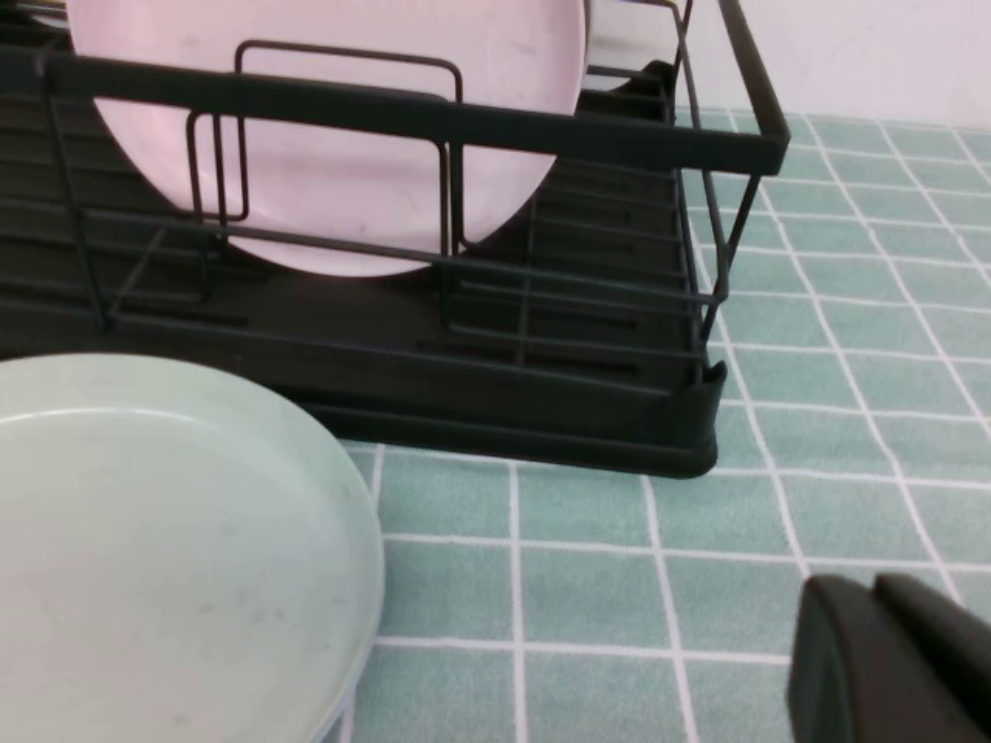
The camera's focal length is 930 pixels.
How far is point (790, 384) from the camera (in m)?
0.408
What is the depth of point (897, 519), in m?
0.354
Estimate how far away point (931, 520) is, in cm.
35.5
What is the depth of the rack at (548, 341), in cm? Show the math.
Physical span ≈ 16.0 cm
Edges: (394, 54), (394, 441)
Apparent span = 441 − 54 = 387 px
Distance from the camera = focal length × physical span ÷ apparent span = 930 × 16.0 ÷ 387 = 38.4 cm
